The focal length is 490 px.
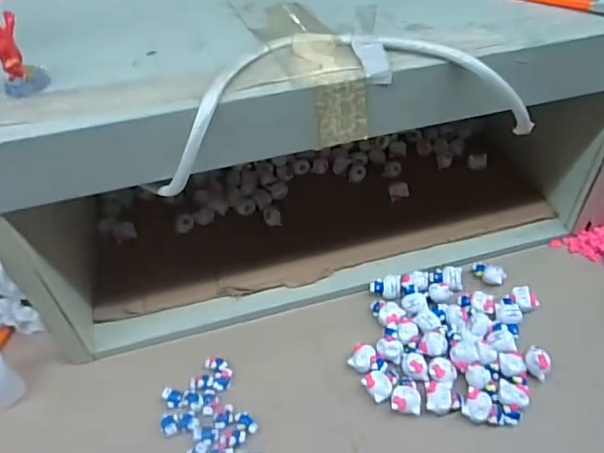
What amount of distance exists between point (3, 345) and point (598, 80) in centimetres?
64.7

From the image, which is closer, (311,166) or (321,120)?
(321,120)

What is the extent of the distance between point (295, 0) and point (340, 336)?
34.0 cm

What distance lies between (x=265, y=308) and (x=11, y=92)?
0.316m

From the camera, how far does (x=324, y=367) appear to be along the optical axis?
1.660 feet

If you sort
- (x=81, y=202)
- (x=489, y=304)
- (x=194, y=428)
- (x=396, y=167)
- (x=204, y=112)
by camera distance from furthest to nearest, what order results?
(x=396, y=167) → (x=81, y=202) → (x=489, y=304) → (x=194, y=428) → (x=204, y=112)

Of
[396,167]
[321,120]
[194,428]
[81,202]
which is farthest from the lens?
[396,167]

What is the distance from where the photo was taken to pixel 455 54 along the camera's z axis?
0.360 m

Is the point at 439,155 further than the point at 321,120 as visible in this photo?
Yes

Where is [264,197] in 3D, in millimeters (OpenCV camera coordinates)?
(-48, -39, 628)

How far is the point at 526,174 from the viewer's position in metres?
0.637

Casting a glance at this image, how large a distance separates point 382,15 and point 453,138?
30.3cm

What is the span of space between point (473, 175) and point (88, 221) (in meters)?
0.487

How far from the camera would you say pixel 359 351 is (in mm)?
492

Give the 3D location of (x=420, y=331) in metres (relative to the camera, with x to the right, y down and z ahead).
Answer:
(0.120, 0.104, 0.507)

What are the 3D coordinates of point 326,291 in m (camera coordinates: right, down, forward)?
(0.027, 0.069, 0.553)

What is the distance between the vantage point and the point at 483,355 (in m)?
0.475

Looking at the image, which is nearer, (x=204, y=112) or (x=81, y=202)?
(x=204, y=112)

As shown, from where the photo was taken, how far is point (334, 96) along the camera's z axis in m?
0.363

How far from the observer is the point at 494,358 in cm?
47.9

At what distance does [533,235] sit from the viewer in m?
0.582

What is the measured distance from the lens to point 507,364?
18.62 inches

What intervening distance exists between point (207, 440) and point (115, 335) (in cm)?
14.8
